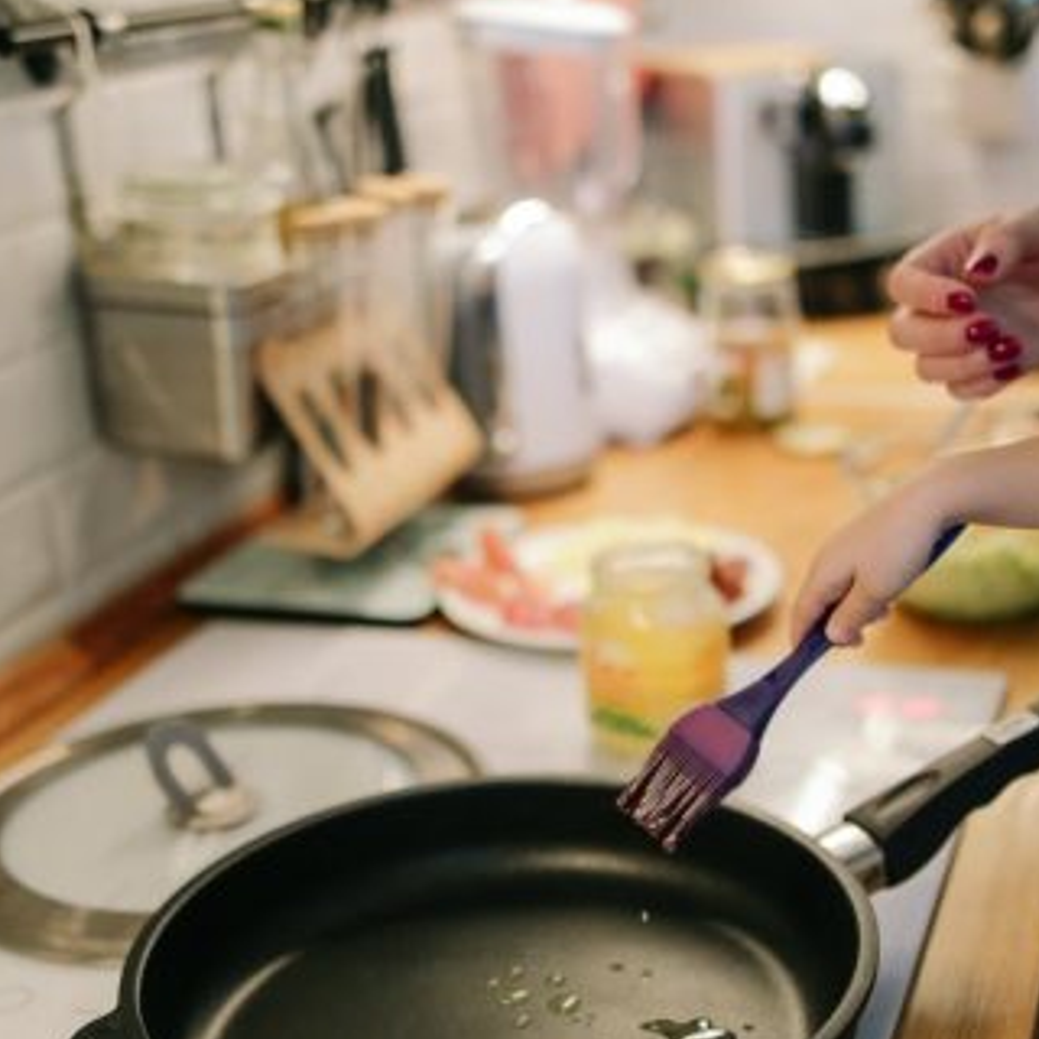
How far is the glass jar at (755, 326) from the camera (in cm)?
184.2
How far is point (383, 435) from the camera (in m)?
1.499
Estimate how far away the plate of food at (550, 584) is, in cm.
142.5
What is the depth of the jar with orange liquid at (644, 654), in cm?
117.3
